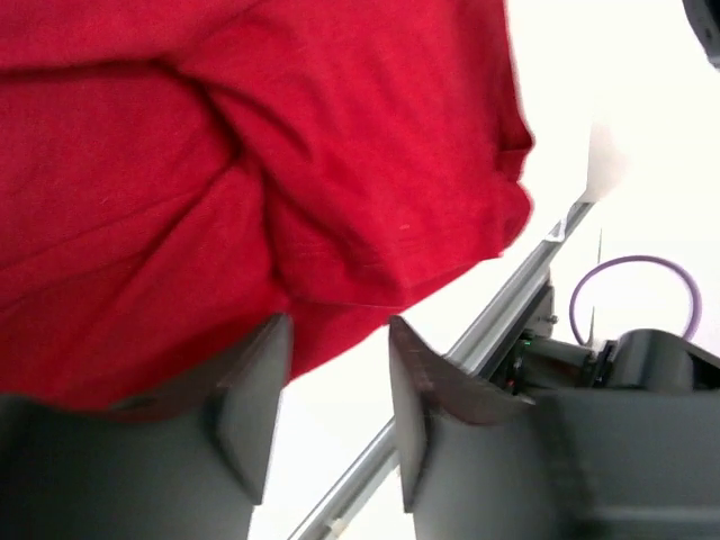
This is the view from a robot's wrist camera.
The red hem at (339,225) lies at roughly 15.8 centimeters from the camera.
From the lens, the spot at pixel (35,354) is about 11.2 centimeters away.
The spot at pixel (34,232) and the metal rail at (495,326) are 34.4 centimeters apart.
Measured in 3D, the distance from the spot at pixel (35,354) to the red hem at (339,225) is 9.7 centimeters.
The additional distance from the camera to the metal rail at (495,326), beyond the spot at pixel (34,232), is 27.0 centimeters.
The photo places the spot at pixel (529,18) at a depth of 32.4 centimeters.
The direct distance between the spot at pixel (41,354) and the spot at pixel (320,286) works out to 9.0 centimeters.
